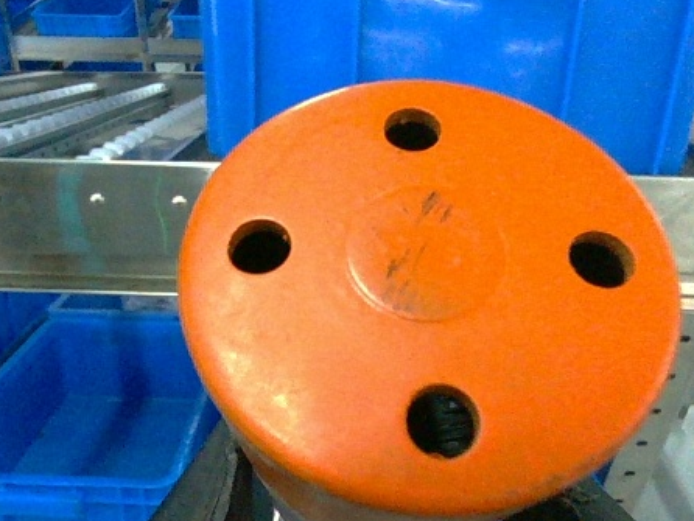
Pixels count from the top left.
### Work out which of the round orange plastic cap located at (430, 305) and point (417, 59) is closer to the camera.
the round orange plastic cap located at (430, 305)

### how far away is point (448, 501) from the camera in this shot
No need to be exact. Spell it out.
six centimetres

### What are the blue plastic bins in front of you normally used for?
They are normally used for storing and carrying parts or other goods.

### What's the camera's distance to point (279, 299)? No need to be exact. Spell it out.
six centimetres

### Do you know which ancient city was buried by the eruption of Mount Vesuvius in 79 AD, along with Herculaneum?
Pompeii.

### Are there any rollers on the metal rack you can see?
Yes, white ones.

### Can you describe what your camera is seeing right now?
A round orange object with four holes in its face fills much of the view, in front of metal racking with rollers and several blue plastic bins.

